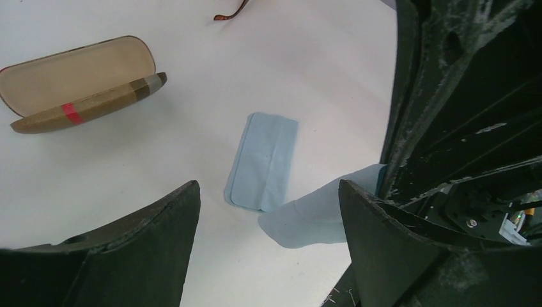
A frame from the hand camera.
Input: Distance, please: fingertips to the light blue cloth at x=256, y=185. Answer in millimetres. No need to be exact. Write numbers in words.
Output: one hundred seventy-seven millimetres
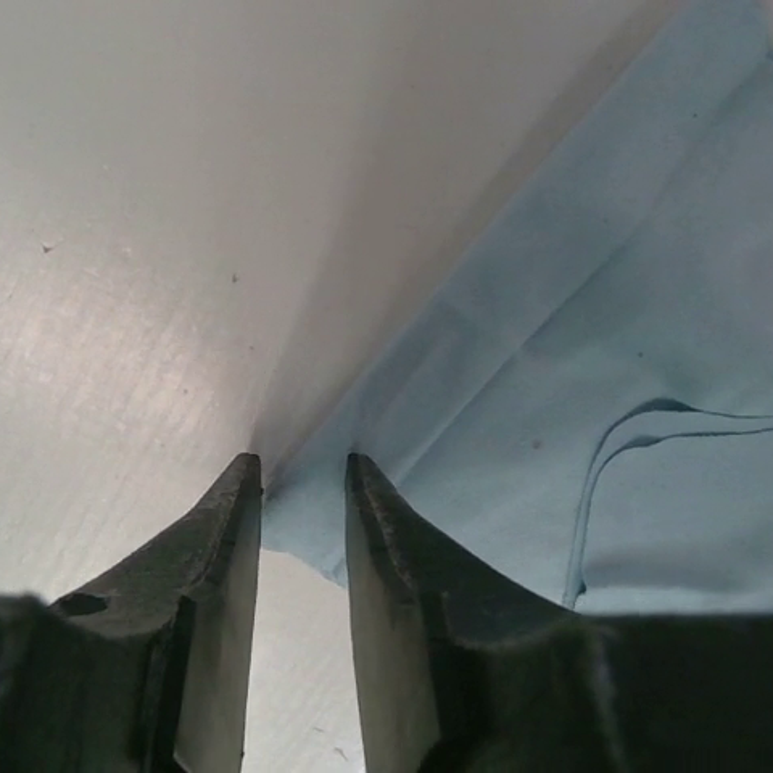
Input: Distance, please: fingertips to the light blue cloth at x=694, y=237. Answer in millimetres. No need to be exact. Write numbers in words.
Output: eighty-nine millimetres
